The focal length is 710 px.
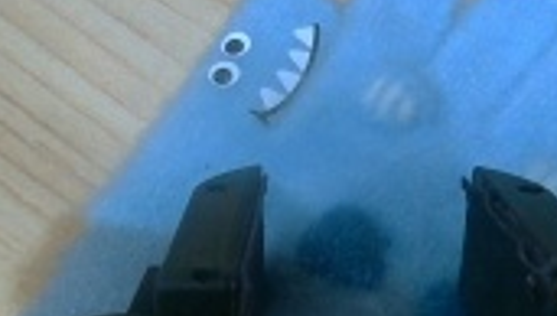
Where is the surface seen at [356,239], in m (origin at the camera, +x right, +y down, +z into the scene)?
(0.013, 0.014, 0.119)

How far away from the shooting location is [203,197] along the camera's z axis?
9.1 cm

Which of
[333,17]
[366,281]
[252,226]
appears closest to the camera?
[252,226]

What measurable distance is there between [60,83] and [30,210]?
0.088ft

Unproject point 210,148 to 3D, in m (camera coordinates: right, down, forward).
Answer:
(-0.012, -0.002, 0.128)

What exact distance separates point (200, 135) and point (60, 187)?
26mm

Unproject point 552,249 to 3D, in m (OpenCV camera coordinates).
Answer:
(0.029, 0.010, 0.074)

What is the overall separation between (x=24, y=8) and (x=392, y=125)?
7.9cm

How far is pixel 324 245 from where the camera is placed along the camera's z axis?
0.388 ft

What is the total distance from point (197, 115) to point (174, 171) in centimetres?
1.2

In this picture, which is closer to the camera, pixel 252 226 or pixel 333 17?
pixel 252 226

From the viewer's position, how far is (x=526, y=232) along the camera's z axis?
0.260 ft

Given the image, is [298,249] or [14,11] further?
[14,11]

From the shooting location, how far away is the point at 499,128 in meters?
0.128

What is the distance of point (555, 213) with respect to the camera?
0.272 feet

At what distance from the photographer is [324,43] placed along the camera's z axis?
0.139m

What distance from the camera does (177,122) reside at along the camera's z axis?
5.19 inches

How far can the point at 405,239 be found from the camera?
0.118 meters

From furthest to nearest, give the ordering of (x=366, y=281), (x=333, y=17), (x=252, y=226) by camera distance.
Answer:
1. (x=333, y=17)
2. (x=366, y=281)
3. (x=252, y=226)

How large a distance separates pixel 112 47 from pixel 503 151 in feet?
0.253

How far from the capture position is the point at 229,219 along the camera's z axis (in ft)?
0.279

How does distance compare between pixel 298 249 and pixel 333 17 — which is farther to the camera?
pixel 333 17

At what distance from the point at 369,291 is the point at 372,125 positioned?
0.032 m
